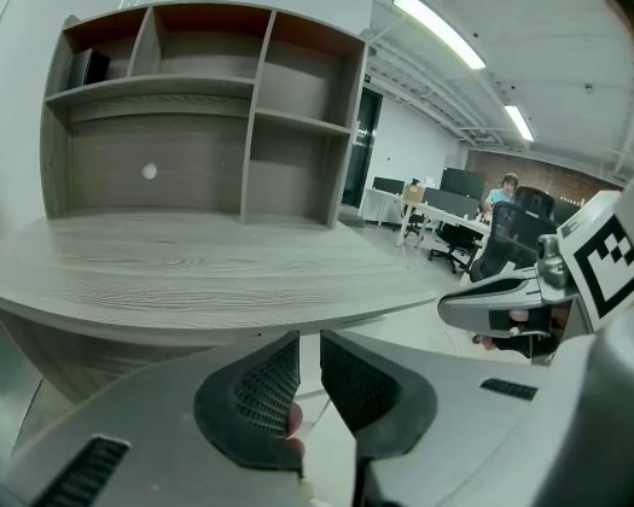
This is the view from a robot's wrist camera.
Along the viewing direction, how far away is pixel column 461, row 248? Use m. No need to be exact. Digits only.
2.21
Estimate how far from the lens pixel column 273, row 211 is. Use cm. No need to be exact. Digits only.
56
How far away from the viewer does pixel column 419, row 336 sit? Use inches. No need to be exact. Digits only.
44
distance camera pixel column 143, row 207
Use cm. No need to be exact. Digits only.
41
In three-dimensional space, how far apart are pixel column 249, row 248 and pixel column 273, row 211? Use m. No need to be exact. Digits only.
0.27
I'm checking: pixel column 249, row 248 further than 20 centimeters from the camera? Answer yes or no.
yes
